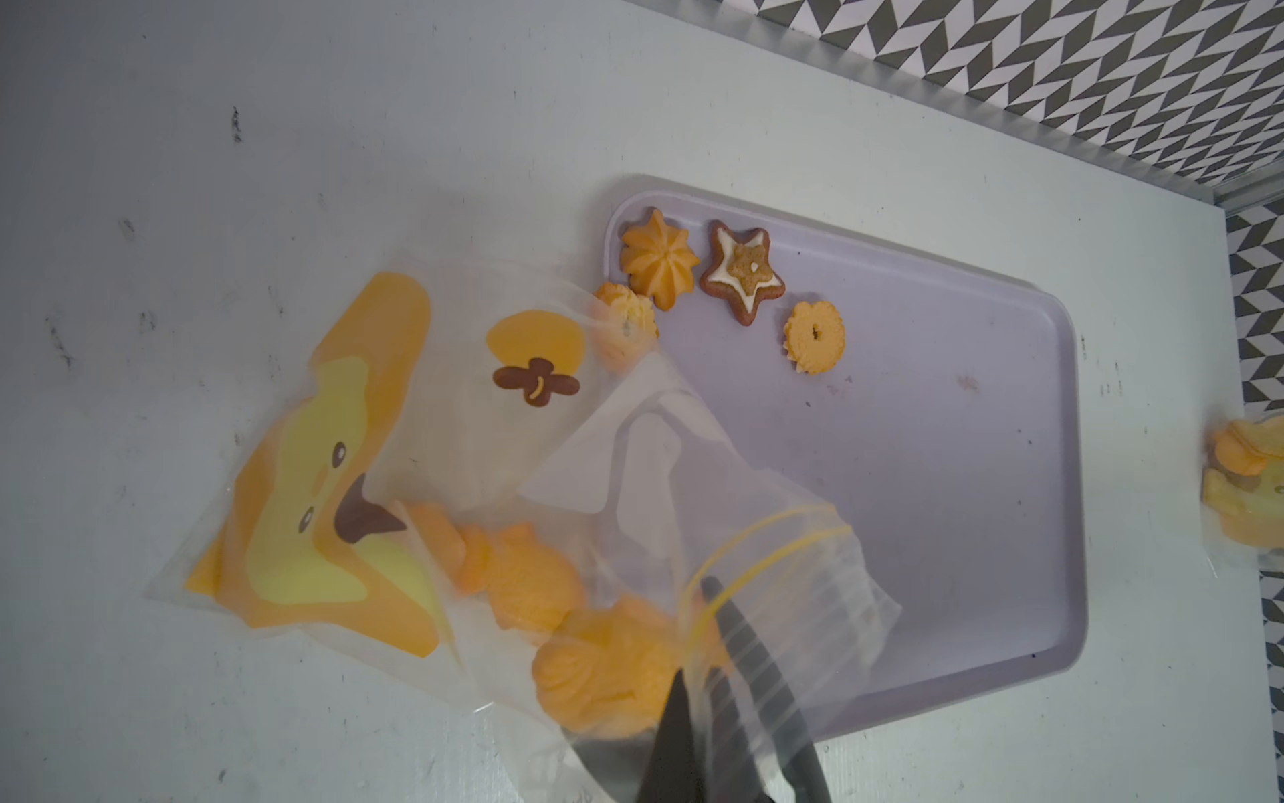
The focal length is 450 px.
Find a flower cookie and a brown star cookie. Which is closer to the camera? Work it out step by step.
Flower cookie: at (813, 327), depth: about 28.2 cm
Brown star cookie: at (742, 280), depth: about 25.4 cm
Comparison: 25.4 < 28.2
Closer to the camera: brown star cookie
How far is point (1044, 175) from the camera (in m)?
0.41
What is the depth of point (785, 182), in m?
0.29
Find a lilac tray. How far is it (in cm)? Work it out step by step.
Location: (933, 436)
Endpoints: (805, 223), (1013, 683)
Span in pixels = sqrt((1013 - 805)^2 + (683 - 223)^2) = 505 px
Actual span: about 34.6 cm
Depth = focal length * actual span / span in pixels = 450 * 34.6 / 505 = 30.8 cm
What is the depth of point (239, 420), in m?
0.18
